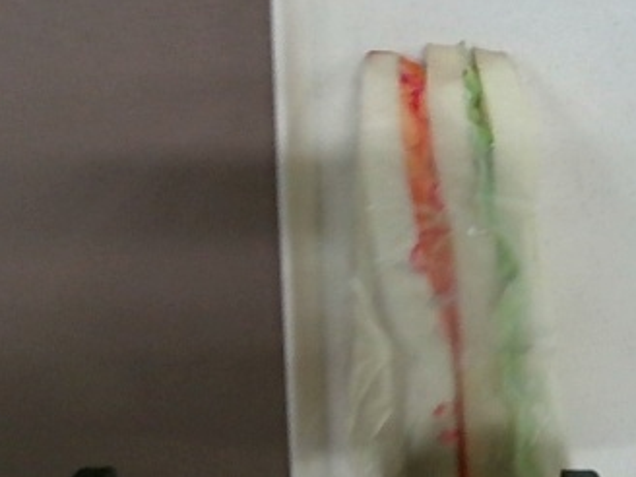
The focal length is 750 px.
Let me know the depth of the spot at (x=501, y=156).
22.0 centimeters.
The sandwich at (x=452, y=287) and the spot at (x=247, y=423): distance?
11.7 centimeters.
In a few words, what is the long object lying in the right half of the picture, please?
A sandwich with red and green fillings
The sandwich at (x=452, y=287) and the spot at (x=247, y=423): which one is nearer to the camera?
The sandwich at (x=452, y=287).
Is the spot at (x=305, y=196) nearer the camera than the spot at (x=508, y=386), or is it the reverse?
The spot at (x=508, y=386).
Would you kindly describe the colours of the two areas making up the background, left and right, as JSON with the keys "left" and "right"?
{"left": "brown", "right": "off-white"}
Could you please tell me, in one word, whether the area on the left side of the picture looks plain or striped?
Plain
